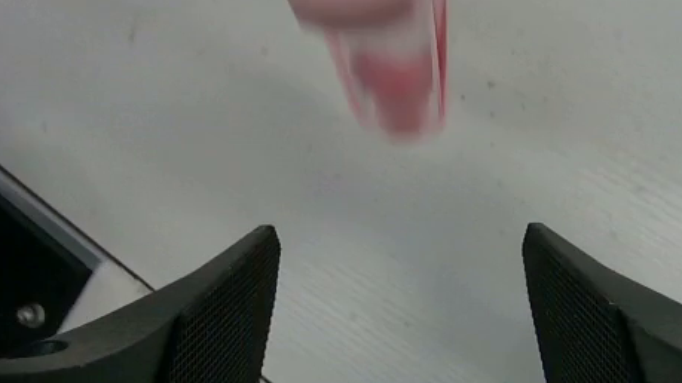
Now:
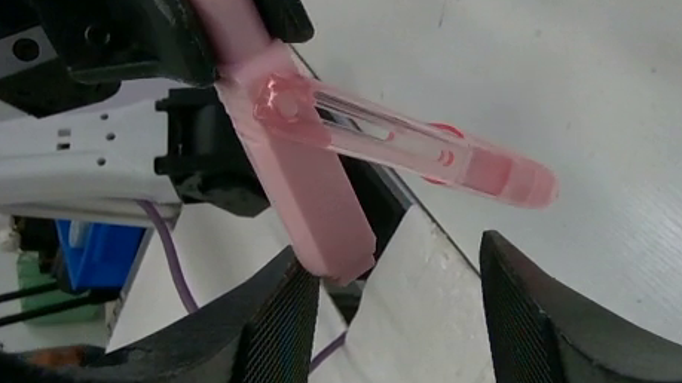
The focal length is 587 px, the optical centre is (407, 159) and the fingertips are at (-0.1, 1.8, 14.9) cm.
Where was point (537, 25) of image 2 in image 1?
[262, 42]
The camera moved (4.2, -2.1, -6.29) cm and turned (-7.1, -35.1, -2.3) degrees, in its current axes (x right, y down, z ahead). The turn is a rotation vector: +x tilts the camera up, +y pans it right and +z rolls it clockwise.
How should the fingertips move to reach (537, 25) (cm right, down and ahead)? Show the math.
Same point in image 1: (262, 42)
Lens distortion: small
With the camera's turn undone = (262, 42) rotated by (7.1, 35.1, 2.3) degrees = (644, -44)
Disparity in x = 644 - 537 = 107 px
Pixels from centre = 644 - 407 = 237 px
Depth = (focal length × move right - pixels from centre × move ahead) / disparity = (587 × 4.2 - 237 × (-6.29)) / 107 = (2465.4 - (-1490.73)) / 107 = 3956.13 / 107 = 37.0 cm
Right of the camera = (x - centre x) × depth / focal length = (537 - 407) × 37.0 / 587 = 8.2 cm
Down from the camera = (y - centre y) × depth / focal length = (25 - 159) × 37.0 / 587 = -8.4 cm
Offset = (right, down, depth) - fingertips = (8.2, -8.4, 37.0) - (-0.1, 1.8, 14.9) = (8.3, -10.2, 22.1) cm
If I closed now, would that point be between the fingertips? no
